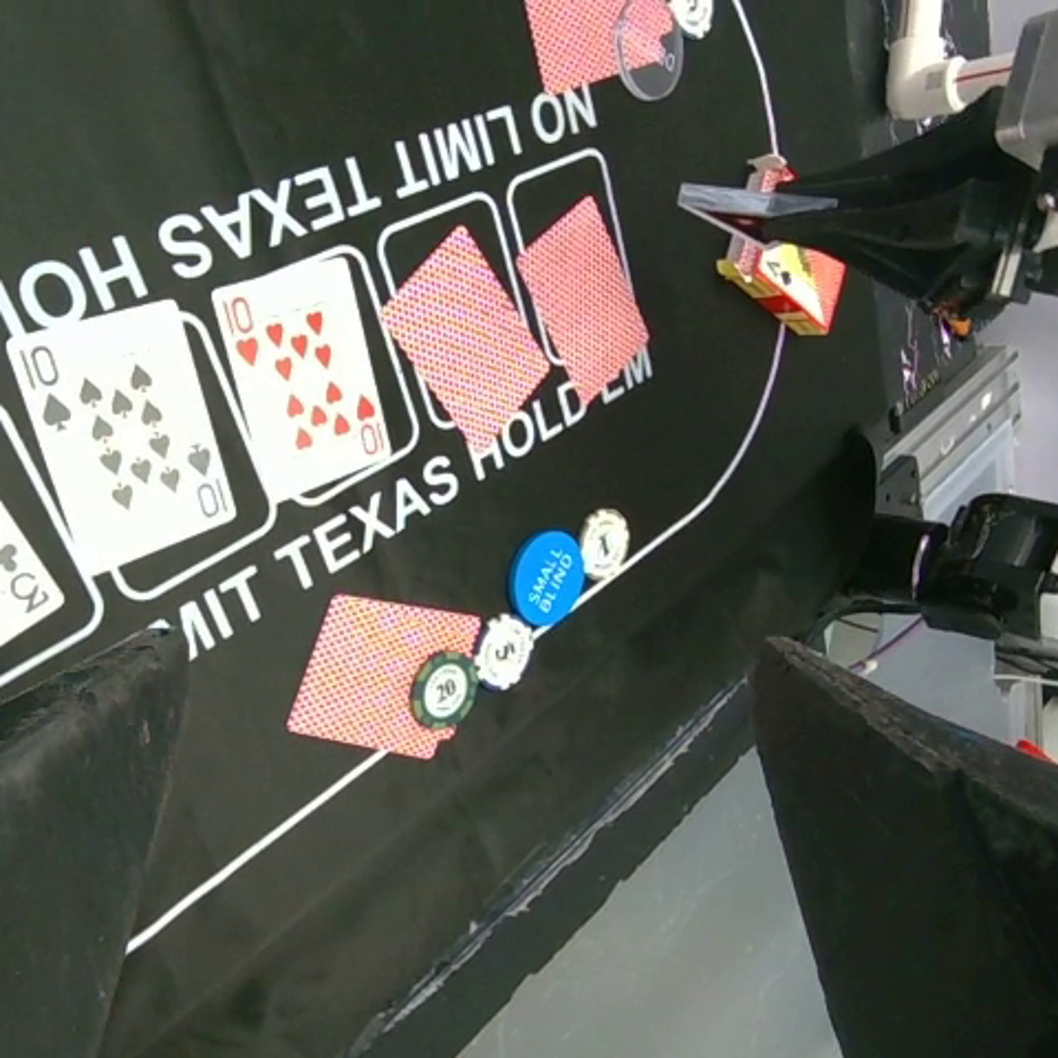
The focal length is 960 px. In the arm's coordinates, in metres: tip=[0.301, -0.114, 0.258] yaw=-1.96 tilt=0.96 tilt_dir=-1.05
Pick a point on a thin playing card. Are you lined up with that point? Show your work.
Thin playing card: pixel (455, 320)
Where the gripper would land if lowered vertically: (12, 497)
Offset right in the image ~ 0.193 m
Offset up in the image ~ 0.066 m
Image right, in the arm's axes = (cos(yaw), sin(yaw)) = (cos(-1.96), sin(-1.96)) = (-0.379, -0.925)
Image up, in the arm's axes = (-sin(yaw), cos(yaw)) = (0.925, -0.379)
Move = offset right * image right + offset up * image up = 0.193 * (-0.379, -0.925) + 0.066 * (0.925, -0.379) = (-0.012, -0.204) m
Goal = tip + move = (0.301, -0.114) + (-0.012, -0.204) = (0.289, -0.318) m
Length of the move = sqrt((-0.012)**2 + (-0.204)**2) = 0.204 m
Lined up (within 0.02 m)? 0.204 >= 0.02, so no
